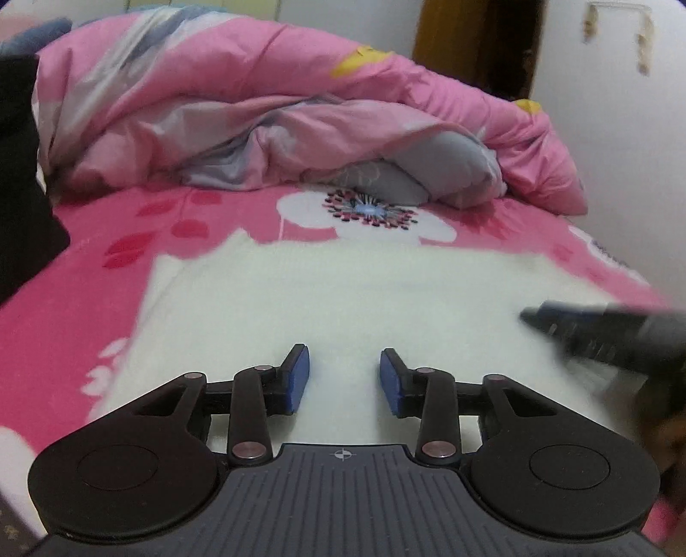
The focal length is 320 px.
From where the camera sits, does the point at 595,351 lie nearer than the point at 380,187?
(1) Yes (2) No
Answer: 1
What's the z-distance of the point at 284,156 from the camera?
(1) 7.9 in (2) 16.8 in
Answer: 2
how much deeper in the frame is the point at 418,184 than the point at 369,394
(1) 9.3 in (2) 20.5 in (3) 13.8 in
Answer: 3
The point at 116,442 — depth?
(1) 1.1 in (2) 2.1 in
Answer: 2
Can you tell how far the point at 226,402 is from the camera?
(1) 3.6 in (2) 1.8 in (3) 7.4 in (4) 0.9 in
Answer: 1
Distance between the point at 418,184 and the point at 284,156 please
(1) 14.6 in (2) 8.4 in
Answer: 2
